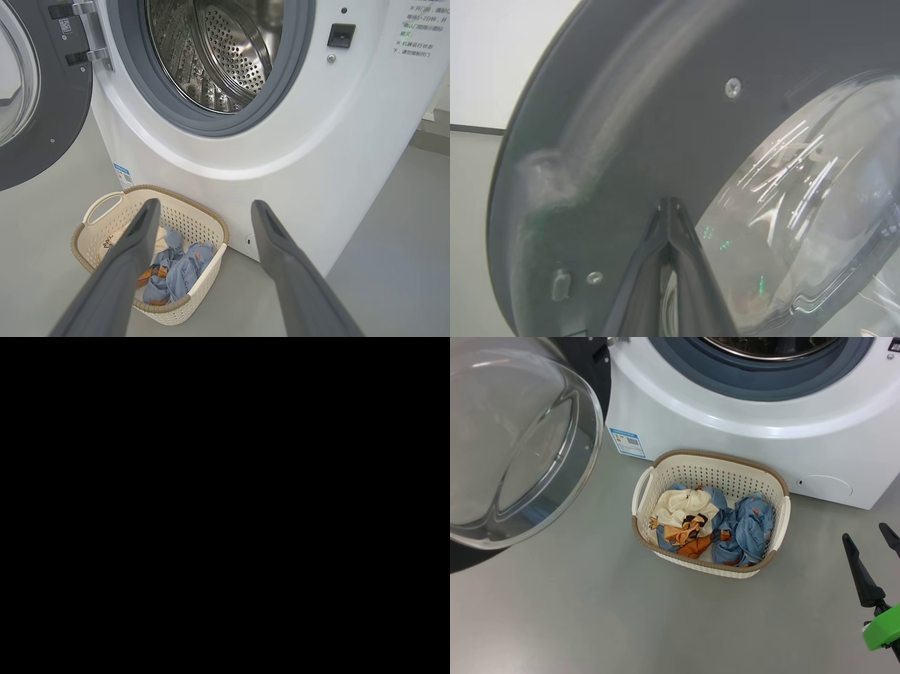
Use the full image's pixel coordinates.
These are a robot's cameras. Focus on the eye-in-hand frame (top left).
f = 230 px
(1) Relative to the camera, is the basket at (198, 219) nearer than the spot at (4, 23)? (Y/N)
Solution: N
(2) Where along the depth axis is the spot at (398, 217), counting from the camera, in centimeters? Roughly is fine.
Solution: 65
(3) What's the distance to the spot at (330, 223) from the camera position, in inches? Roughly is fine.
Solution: 14
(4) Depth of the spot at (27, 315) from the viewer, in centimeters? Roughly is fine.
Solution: 41
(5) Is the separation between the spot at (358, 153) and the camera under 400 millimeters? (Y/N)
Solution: Y
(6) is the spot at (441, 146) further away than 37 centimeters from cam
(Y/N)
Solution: Y
